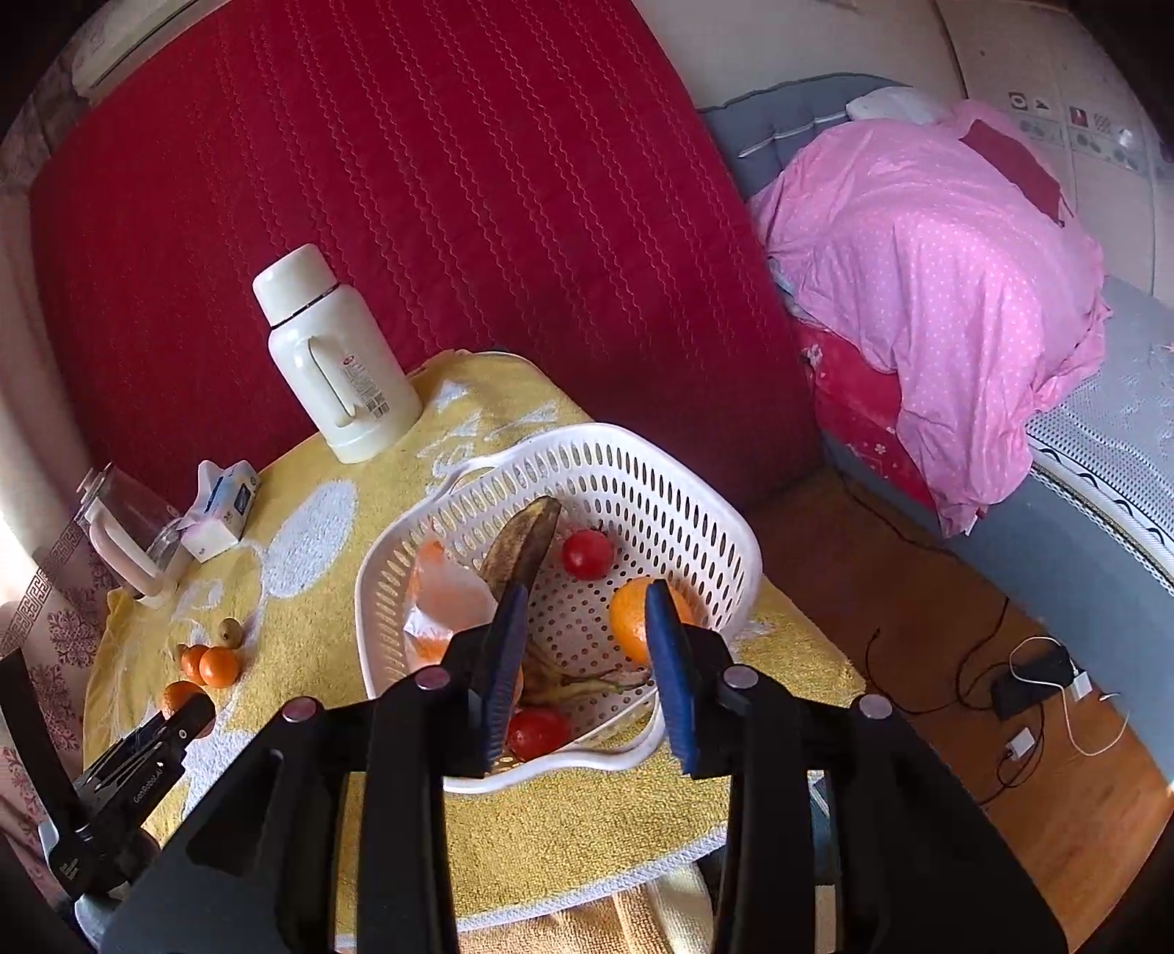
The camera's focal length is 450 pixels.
- To get the white perforated basket at x=670, y=528 over to the pink cover at x=899, y=236, would it have to go right or left in the image?
- right
- Which way across the photo must the tomato at x=588, y=555 be dragged so that it reaches the pink cover at x=899, y=236? Answer right or left.
- right
- Destination is the pink cover at x=899, y=236. Moving the white perforated basket at x=670, y=528 there: closer to the camera or farther from the camera?
- farther
- Along the camera's depth axis, is the pink cover at x=899, y=236 closer or farther than the tomato at x=588, y=555?
- farther
- Based on the image, is the tomato at x=588, y=555 more than 58 millimetres across? (yes/no)
- no
- Is the pink cover at x=899, y=236 located up or down from the tomato at x=588, y=555, as seen in the picture?
- up
